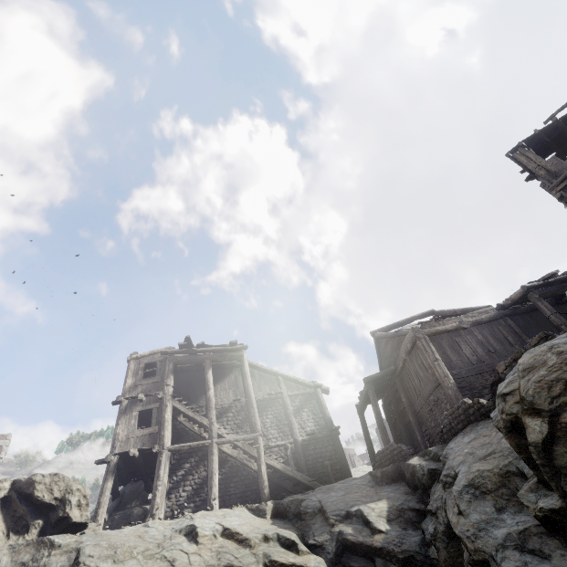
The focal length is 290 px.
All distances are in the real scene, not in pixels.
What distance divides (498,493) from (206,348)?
15.6 metres

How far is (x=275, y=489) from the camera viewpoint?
15.7m

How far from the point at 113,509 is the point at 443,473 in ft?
46.3

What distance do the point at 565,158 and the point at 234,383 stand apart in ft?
70.9

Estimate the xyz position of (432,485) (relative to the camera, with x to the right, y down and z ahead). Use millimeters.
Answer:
(5036, 6889, 9858)

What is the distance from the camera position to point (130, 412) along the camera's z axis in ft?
50.4

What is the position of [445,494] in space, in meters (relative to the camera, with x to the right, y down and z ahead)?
(4.22, 5.56, 7.61)

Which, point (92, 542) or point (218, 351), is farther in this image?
point (218, 351)

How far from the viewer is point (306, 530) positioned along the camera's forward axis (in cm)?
1087

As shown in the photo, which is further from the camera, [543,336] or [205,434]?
[205,434]

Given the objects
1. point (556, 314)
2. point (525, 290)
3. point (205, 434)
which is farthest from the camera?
point (205, 434)

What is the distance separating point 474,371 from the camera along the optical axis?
13.8 meters

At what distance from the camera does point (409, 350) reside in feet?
54.0

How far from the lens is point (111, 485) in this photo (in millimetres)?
13098

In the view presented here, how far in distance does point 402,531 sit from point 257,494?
8.70 meters

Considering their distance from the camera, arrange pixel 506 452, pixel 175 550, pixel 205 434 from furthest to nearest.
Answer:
pixel 205 434, pixel 175 550, pixel 506 452

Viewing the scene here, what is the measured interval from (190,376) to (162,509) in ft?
25.4

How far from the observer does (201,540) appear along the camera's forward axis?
358 inches

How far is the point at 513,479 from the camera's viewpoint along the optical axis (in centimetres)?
576

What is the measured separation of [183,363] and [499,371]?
15.7 meters

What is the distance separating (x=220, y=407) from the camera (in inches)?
722

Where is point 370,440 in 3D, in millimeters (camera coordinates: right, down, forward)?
(6085, 11156, 20510)
